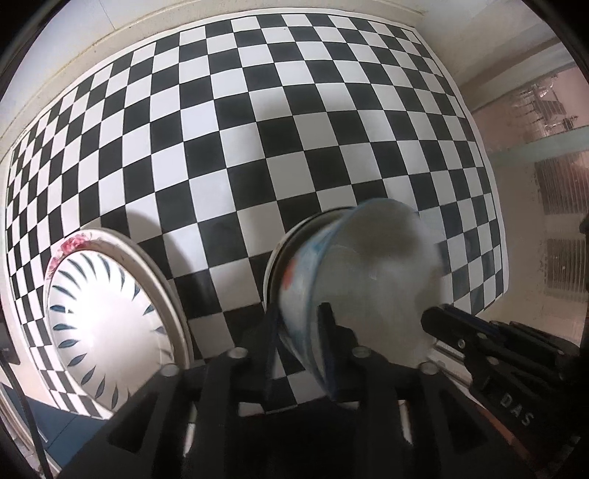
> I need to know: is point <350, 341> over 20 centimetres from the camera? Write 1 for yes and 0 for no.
0
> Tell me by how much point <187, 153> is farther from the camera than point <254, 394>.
~12.7 centimetres
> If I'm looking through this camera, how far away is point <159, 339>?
~16.5 centimetres
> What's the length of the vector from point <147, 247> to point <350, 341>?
~20.1 centimetres
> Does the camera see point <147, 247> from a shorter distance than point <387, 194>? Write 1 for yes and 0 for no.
1
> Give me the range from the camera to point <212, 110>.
~19.3 centimetres
